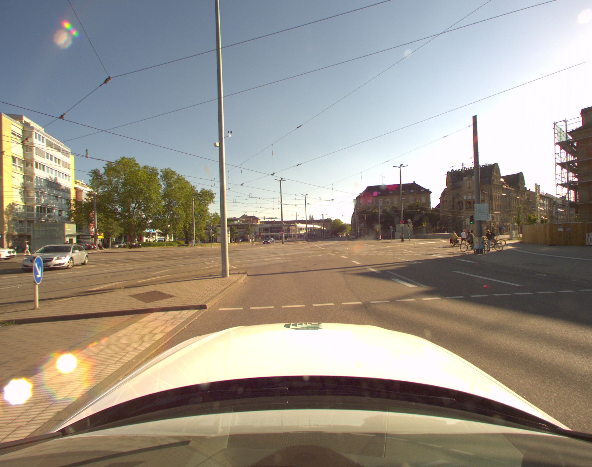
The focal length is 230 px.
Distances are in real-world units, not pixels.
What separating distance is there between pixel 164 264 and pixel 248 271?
25.8ft

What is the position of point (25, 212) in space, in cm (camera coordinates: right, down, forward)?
(-4901, -381, 4304)

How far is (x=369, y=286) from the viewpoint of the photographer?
7.29 metres

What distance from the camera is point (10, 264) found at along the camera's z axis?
19.8 metres

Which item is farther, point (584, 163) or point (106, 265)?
point (584, 163)

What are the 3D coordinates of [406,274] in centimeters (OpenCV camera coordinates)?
(452, 164, 941)

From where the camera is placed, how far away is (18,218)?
4152 centimetres

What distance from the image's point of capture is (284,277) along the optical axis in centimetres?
891

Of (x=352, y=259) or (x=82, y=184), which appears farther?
(x=82, y=184)

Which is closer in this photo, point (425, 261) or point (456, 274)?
point (456, 274)

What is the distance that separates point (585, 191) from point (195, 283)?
34627 millimetres

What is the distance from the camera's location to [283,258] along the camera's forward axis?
16548 millimetres

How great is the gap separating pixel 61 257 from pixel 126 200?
42.4 m

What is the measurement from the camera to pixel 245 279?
8.51 metres

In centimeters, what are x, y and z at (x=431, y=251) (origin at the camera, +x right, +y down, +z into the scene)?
(1195, 156, 2028)

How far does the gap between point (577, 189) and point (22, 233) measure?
259 ft

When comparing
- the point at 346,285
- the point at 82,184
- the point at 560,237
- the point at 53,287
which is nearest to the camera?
the point at 346,285

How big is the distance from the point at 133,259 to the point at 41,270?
16.9 meters

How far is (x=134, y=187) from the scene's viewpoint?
178 feet

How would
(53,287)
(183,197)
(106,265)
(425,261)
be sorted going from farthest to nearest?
(183,197)
(106,265)
(425,261)
(53,287)

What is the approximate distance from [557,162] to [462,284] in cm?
2688

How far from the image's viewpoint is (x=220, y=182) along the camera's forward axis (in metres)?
8.52

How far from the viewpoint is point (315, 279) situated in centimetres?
867
